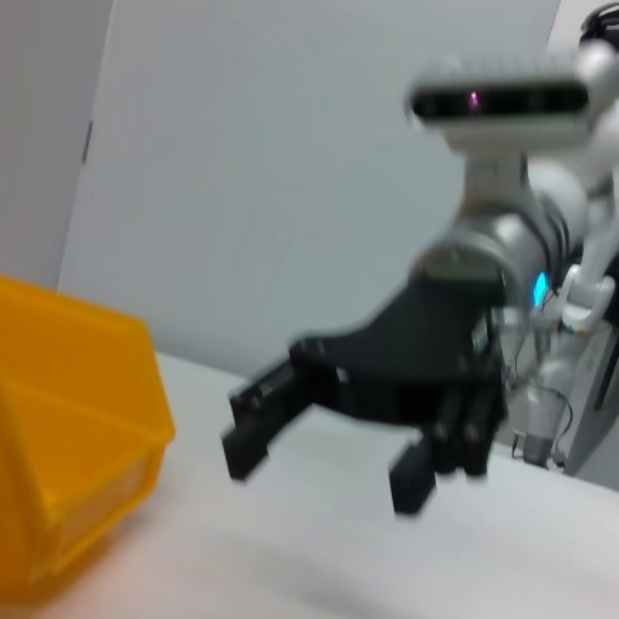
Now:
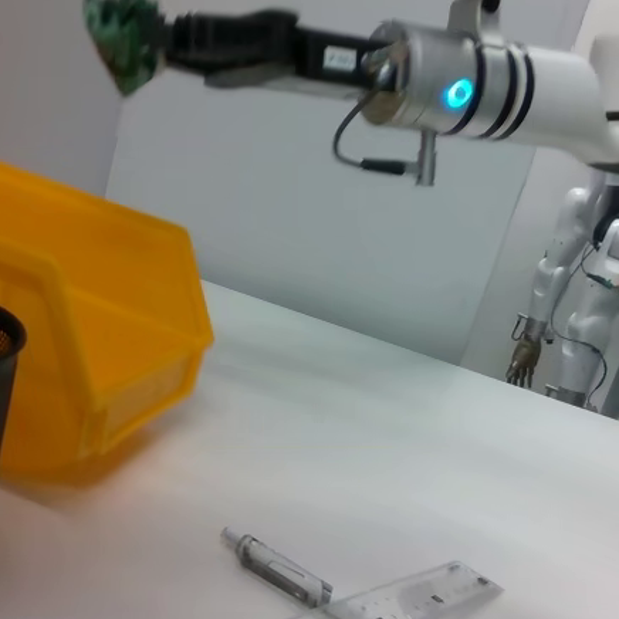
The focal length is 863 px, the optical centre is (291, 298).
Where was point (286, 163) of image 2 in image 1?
[244, 234]
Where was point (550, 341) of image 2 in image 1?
[514, 386]
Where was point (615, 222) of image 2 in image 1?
[572, 267]
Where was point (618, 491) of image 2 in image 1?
[593, 565]
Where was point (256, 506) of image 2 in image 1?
[223, 613]
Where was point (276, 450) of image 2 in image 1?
[242, 546]
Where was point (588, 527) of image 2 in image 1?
[566, 609]
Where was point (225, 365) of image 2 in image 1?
[187, 450]
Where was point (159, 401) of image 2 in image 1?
[118, 505]
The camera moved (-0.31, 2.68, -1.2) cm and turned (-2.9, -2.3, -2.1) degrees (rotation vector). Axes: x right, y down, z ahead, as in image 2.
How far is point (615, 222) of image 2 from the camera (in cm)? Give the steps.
Same point in image 1: (572, 267)
Lens distortion: small
With the camera's turn undone = (572, 267) rotated by (2.9, 2.3, 2.1) degrees = (613, 234)
Disparity in y = 234 - 222 = 12 px
Pixels from centre = 234 - 298 = -64 px
Depth = (focal length · move down - pixels from centre · move ahead) / disparity = (863 · 2.68 - (-64) · (-1.2)) / 12 = (2312.84 - 76.8) / 12 = 2236.04 / 12 = 186.3 cm
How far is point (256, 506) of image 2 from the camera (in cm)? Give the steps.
Same point in image 1: (223, 613)
Lens distortion: small
With the camera's turn undone = (223, 613) rotated by (2.9, 2.3, 2.1) degrees = (248, 562)
Disparity in y = 562 - 506 = 56 px
Pixels from centre = 562 - 298 = 264 px
Depth = (focal length · move down - pixels from centre · move ahead) / disparity = (863 · 2.68 - 264 · (-1.2)) / 56 = (2312.84 - (-316.8)) / 56 = 2629.64 / 56 = 47.0 cm
